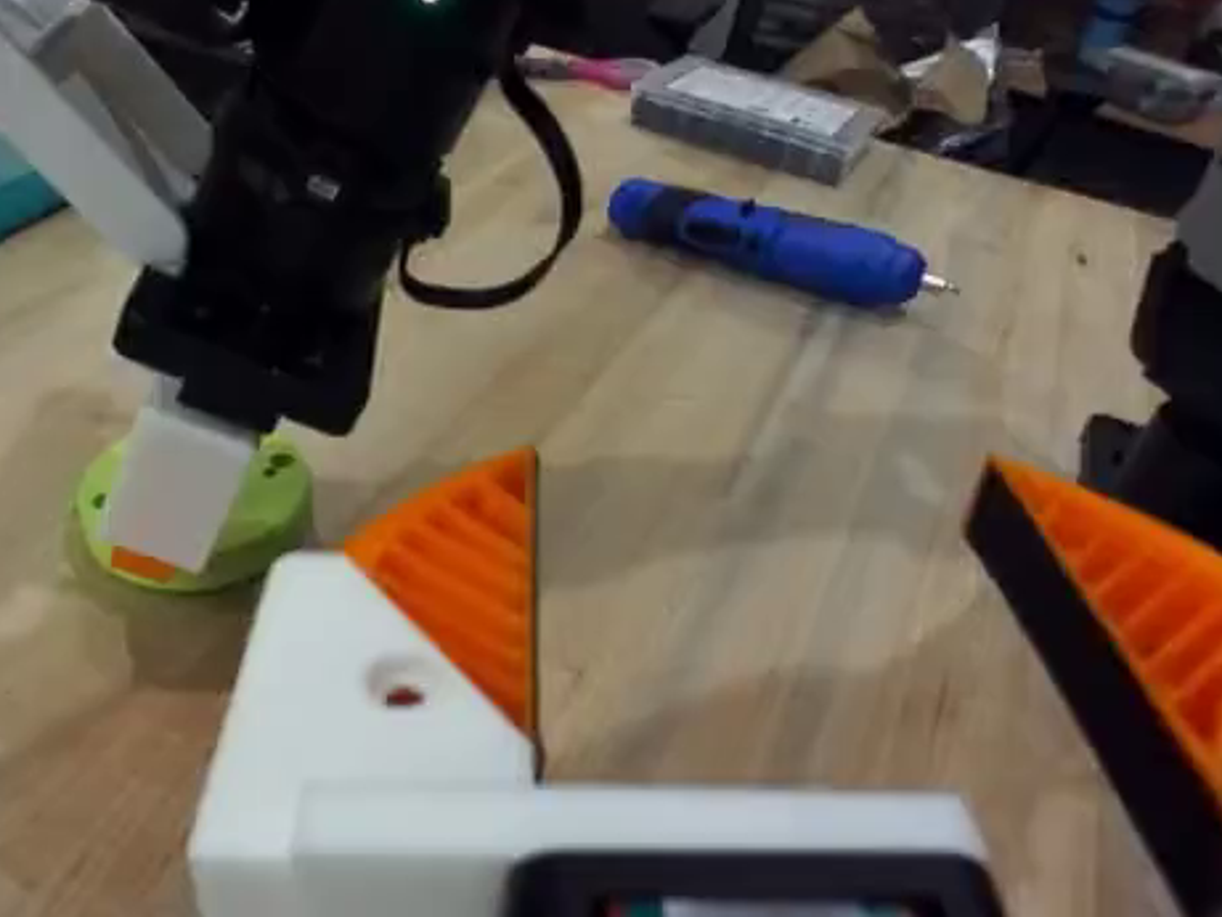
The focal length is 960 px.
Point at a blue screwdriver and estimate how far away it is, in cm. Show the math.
Pixel: (833, 258)
Edges: (611, 209), (955, 288)
Span in the image = √((955 − 611)² + (288 − 209)²) = 353 px
Real span ≈ 23.5 cm
Distance from the camera = focal length × real span / span in the image = 960 × 23.5 / 353 = 63.9 cm
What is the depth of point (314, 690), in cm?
10.6
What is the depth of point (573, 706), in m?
0.348
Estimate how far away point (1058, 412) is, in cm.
55.0
